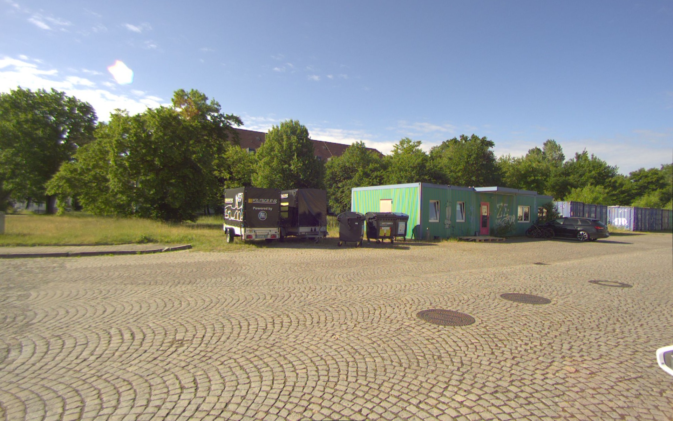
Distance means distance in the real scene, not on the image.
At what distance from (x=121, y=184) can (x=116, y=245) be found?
56.6 ft

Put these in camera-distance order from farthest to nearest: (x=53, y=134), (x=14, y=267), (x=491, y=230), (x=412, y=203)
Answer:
(x=53, y=134), (x=491, y=230), (x=412, y=203), (x=14, y=267)

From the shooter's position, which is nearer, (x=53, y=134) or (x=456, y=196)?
(x=456, y=196)

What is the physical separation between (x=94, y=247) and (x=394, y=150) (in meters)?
66.8

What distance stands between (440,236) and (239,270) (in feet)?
42.6

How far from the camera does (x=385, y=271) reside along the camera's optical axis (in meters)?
8.73

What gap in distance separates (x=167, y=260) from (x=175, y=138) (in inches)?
904

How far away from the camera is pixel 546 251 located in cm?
1412

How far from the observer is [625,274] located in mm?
8550

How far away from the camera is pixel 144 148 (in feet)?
89.3

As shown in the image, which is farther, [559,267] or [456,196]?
[456,196]

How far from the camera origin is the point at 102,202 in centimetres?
3331

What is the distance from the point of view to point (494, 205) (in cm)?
2296

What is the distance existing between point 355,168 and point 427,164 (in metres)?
23.1

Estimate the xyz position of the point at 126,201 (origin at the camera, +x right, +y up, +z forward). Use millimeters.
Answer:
(-19831, 987, 32137)

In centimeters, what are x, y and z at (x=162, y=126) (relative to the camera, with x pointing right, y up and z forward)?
(-1577, 743, 3076)

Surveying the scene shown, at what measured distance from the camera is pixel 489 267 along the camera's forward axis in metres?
9.47

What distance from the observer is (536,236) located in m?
21.2

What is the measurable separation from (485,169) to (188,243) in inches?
2098

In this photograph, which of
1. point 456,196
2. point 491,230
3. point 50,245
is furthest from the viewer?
point 491,230

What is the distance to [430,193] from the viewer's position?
1916cm

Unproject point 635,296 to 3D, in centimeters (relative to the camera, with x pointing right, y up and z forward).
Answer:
(548, -148, 638)

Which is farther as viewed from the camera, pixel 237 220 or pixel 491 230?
pixel 491 230
